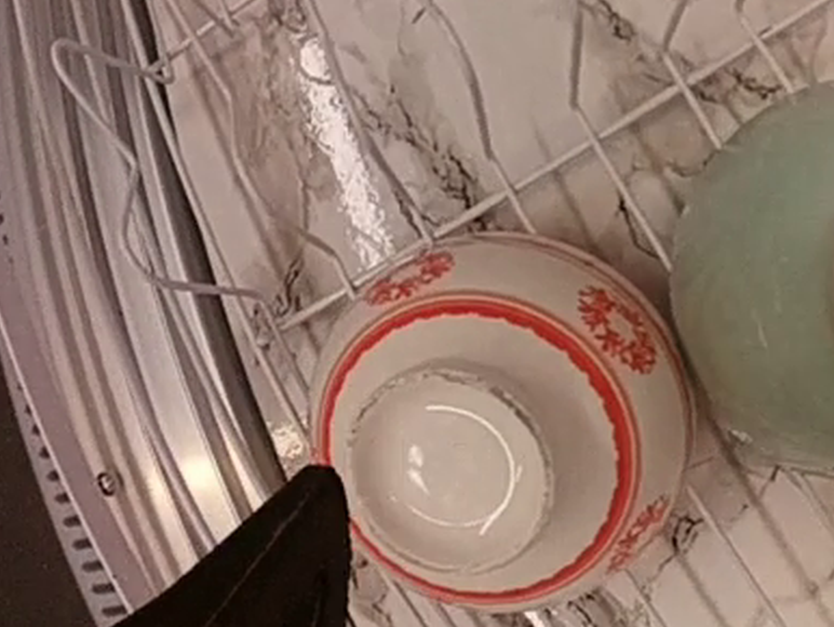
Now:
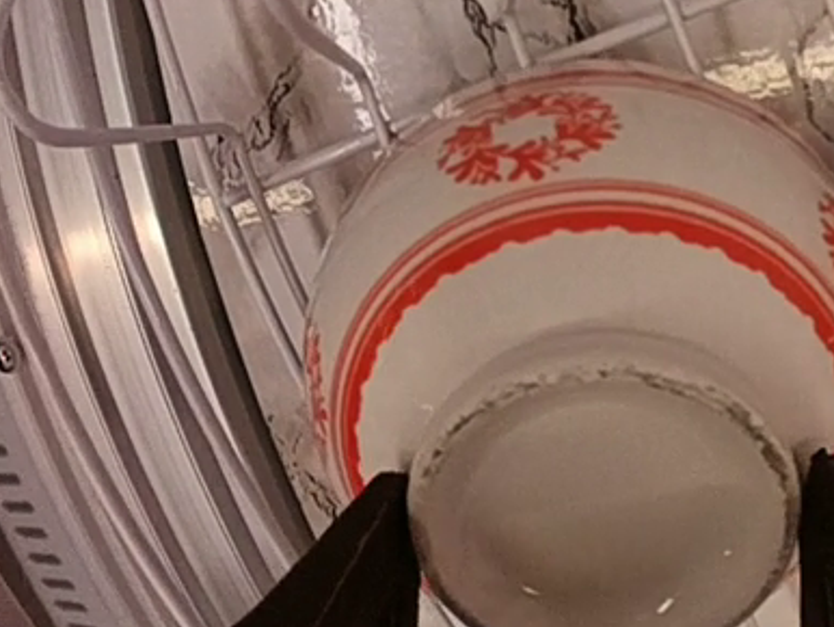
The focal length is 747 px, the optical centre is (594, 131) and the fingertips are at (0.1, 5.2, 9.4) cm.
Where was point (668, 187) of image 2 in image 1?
[475, 290]
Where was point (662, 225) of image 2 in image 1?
[470, 310]
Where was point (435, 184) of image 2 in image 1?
[363, 309]
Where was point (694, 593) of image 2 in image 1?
[505, 511]
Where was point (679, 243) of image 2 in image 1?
[479, 317]
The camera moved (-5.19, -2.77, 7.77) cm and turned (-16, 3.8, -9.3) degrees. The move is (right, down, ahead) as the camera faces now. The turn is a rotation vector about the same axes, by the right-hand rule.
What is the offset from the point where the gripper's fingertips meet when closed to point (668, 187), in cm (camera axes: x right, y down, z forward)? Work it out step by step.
Same point in image 1: (475, 290)
Lens distortion: small
Corrected for the turn = (475, 290) rotated by (16, -3.8, 9.3) degrees = (419, 55)
Parallax in x = 419 − 668 = -249 px
Pixels from centre = 419 − 594 = -175 px
Depth = (focal length × move right − pixels from centre × move ahead) / parallax = (747 × (-5.19) − (-175) × 7.77) / (-249) = (-3876.93 − (-1359.75)) / (-249) = -2517.18 / (-249) = 10.1 cm
Right of the camera = (x − centre x) × depth / focal length = (668 − 594) × 10.1 / 747 = 1.0 cm
Down from the camera = (y − centre y) × depth / focal length = (187 − 131) × 10.1 / 747 = 0.8 cm
Offset = (right, down, depth) − fingertips = (1.0, 0.8, 10.1) − (0.1, 5.2, 9.4) = (0.9, -4.4, 0.7) cm
Between the fingers? no
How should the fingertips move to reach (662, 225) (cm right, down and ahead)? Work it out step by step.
Same point in image 1: (470, 310)
Lens distortion: small
Corrected for the turn = (470, 310) rotated by (16, -3.8, 9.3) degrees = (411, 74)
Parallax in x = 411 − 662 = -251 px
Pixels from centre = 411 − 594 = -183 px
Depth = (focal length × move right − pixels from centre × move ahead) / parallax = (747 × (-5.19) − (-183) × 7.77) / (-251) = (-3876.93 − (-1421.91)) / (-251) = -2455.02 / (-251) = 9.8 cm
Right of the camera = (x − centre x) × depth / focal length = (662 − 594) × 9.8 / 747 = 0.9 cm
Down from the camera = (y − centre y) × depth / focal length = (225 − 131) × 9.8 / 747 = 1.2 cm
Offset = (right, down, depth) − fingertips = (0.9, 1.2, 9.8) − (0.1, 5.2, 9.4) = (0.8, -4.0, 0.4) cm
Between the fingers? no
